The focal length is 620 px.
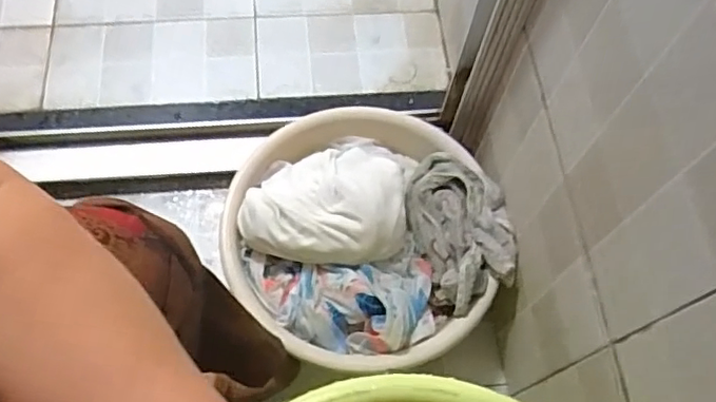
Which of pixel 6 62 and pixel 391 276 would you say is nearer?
pixel 391 276

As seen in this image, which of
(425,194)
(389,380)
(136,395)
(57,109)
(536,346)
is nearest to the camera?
(136,395)

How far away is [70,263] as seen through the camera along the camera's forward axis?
276 mm

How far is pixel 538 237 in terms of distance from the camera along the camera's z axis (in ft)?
2.11

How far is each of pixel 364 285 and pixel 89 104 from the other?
49.2 centimetres

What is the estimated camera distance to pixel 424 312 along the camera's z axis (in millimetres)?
675

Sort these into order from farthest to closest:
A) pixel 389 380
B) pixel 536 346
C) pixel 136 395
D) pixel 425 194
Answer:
pixel 425 194, pixel 536 346, pixel 389 380, pixel 136 395

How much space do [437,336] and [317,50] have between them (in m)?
0.50

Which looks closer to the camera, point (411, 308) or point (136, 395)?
point (136, 395)

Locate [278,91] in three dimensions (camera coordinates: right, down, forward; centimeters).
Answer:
(-11.5, -15.9, 89.5)

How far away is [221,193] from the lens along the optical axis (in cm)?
83.5

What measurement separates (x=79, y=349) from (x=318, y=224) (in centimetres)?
40.6

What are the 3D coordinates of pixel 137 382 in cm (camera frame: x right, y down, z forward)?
(-9.6, 7.9, 26.8)

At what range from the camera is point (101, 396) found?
0.26m

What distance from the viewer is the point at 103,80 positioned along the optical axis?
34.70 inches

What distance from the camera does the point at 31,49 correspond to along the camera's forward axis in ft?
3.02

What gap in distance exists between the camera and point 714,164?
0.36 m

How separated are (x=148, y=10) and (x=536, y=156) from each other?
64.0 cm

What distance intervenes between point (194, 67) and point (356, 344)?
0.49m

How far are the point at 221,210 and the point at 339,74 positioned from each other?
0.967ft

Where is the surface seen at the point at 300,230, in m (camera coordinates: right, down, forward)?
(-0.062, 0.032, 0.657)

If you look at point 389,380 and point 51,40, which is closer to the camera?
point 389,380

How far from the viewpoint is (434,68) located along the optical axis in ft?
3.12
